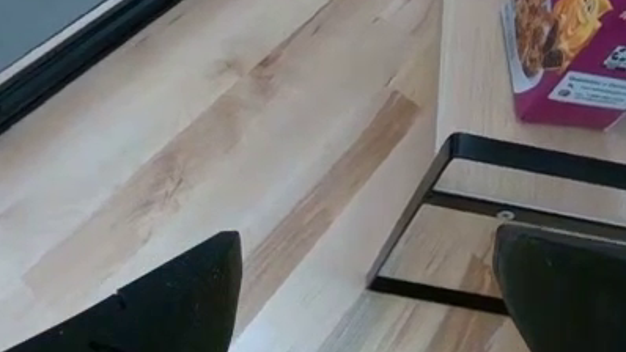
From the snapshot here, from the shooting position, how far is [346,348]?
0.321 m

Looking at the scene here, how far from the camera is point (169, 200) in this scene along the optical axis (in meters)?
0.350

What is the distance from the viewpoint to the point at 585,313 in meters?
0.075

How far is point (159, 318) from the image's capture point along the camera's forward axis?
69 millimetres

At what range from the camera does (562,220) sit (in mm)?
218

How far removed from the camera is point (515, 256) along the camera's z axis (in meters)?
0.096

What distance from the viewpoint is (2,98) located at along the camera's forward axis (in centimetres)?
35.0

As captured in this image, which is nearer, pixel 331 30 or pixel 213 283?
pixel 213 283

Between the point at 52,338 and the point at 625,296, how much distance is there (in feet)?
0.244

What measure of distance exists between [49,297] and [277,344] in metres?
0.141

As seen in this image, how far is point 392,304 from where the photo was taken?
0.338m

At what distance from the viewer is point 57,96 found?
373mm

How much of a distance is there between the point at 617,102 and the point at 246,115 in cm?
25.4

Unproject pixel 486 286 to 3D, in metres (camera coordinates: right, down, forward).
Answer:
(0.120, 0.076, 0.351)

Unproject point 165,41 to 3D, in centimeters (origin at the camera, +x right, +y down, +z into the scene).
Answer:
(-11.9, -10.9, 41.1)

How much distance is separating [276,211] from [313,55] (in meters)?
0.145

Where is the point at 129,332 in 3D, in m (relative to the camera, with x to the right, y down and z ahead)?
(-0.023, 0.019, 0.064)

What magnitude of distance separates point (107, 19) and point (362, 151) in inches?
8.80

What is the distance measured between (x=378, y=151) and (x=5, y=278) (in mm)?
263

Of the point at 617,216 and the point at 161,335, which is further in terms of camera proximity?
the point at 617,216

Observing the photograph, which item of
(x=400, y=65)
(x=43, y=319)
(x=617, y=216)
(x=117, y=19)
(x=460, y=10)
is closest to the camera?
(x=617, y=216)

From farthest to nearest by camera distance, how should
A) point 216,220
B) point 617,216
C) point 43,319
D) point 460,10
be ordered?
point 216,220 → point 43,319 → point 460,10 → point 617,216
